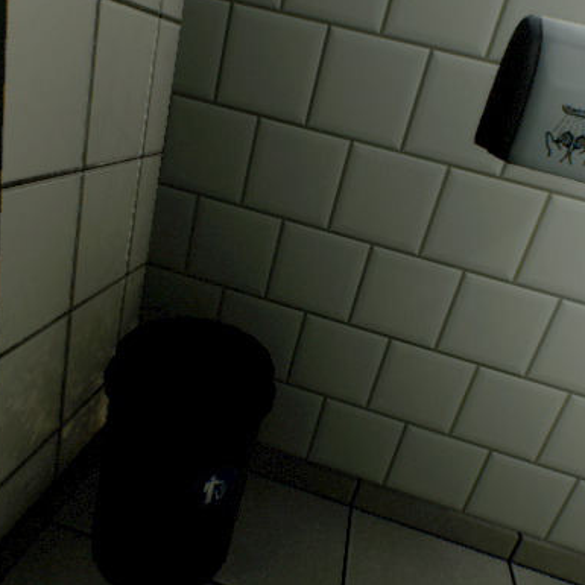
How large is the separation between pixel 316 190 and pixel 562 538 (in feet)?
4.18

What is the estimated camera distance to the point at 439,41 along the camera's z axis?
109cm

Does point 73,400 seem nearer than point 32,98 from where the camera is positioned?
No

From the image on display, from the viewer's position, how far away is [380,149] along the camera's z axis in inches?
47.4

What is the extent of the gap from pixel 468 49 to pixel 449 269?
543 millimetres

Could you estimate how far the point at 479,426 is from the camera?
1442 millimetres

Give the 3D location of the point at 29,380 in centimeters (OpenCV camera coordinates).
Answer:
(-56, 18, 106)

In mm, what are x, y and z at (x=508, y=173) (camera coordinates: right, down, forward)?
(530, -295, 1168)

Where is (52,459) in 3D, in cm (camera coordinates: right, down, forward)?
(-61, 42, 128)

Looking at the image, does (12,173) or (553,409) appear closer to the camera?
(12,173)

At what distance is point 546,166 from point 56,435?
1.29 m

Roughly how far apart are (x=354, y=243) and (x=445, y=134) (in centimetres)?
36

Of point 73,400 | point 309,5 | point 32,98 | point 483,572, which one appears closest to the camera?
point 32,98

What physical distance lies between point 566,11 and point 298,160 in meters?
0.69

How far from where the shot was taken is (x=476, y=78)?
1102 mm

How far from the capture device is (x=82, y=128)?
94 cm

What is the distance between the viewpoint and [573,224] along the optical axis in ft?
3.88

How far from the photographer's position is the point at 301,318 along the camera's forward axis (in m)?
1.43

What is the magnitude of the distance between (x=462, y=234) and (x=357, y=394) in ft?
1.85

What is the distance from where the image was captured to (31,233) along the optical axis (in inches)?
35.3

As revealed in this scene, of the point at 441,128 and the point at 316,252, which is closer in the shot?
the point at 441,128

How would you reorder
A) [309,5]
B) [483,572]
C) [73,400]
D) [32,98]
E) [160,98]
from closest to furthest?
[32,98], [309,5], [160,98], [73,400], [483,572]

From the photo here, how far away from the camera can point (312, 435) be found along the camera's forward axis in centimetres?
157
